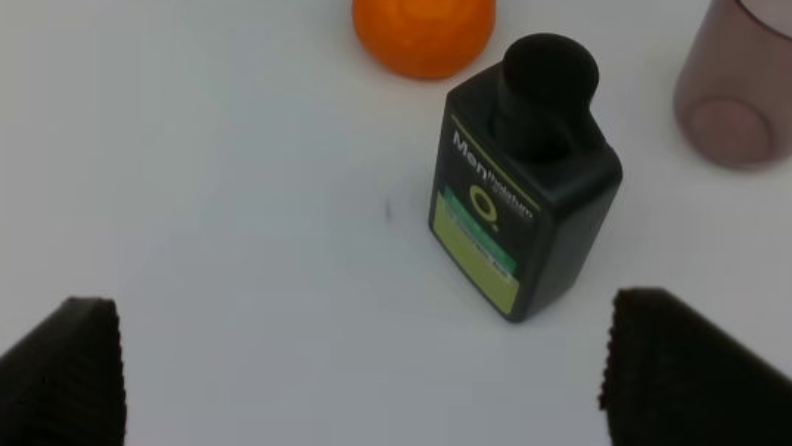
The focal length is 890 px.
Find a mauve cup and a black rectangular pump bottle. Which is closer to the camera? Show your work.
Mauve cup: pixel (738, 95), depth ≈ 39.1 cm
Black rectangular pump bottle: pixel (528, 172), depth ≈ 31.5 cm
Comparison: 31.5 < 39.1
Closer: black rectangular pump bottle
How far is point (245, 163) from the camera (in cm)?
43.5
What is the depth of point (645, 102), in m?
0.460
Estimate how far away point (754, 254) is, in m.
0.407
